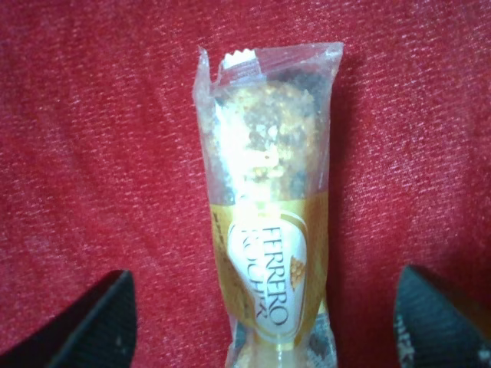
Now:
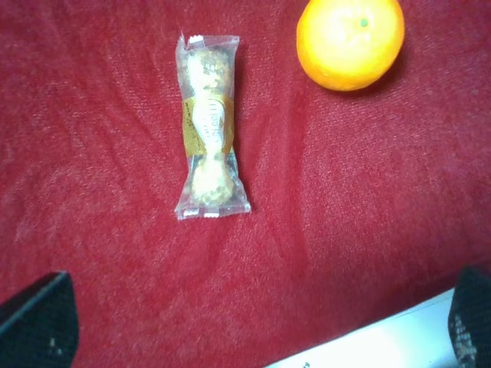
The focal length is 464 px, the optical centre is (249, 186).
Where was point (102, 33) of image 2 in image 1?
[59, 52]
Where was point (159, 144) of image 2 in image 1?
[176, 273]
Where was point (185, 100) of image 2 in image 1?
[212, 208]
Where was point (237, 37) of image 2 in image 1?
[338, 46]
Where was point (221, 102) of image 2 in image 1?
[294, 218]
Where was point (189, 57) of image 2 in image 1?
[217, 110]
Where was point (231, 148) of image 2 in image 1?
[320, 307]
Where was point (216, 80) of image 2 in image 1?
[283, 163]
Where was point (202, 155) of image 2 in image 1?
[253, 332]
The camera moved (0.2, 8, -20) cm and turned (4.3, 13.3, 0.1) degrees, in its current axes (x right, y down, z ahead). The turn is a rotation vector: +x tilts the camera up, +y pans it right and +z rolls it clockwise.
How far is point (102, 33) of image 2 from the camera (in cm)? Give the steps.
Same point in image 1: (59, 52)
Lens distortion: small
Corrected for the turn = (59, 52) rotated by (-4.3, -13.3, -0.1) degrees = (-77, 74)
Disparity in x = -77 − 102 = -179 px
Pixels from centre = -77 − 249 = -326 px
Depth = (focal length × move right − pixels from centre × move ahead) / disparity = (464 × 0.2 − (-326) × (-20)) / (-179) = (92.8 − 6520) / (-179) = -6427.2 / (-179) = 35.9 cm
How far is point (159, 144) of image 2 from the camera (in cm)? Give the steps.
Same point in image 1: (176, 273)
Lens distortion: small
Corrected for the turn = (176, 273) rotated by (-4.3, -13.3, -0.1) degrees = (57, 317)
Disparity in y = 317 − 144 = 173 px
Pixels from centre = 317 − 186 = 131 px
Depth = (focal length × move down − pixels from centre × move ahead) / disparity = (464 × 8 − 131 × (-20)) / 173 = (3712 − (-2620)) / 173 = 6332 / 173 = 36.6 cm
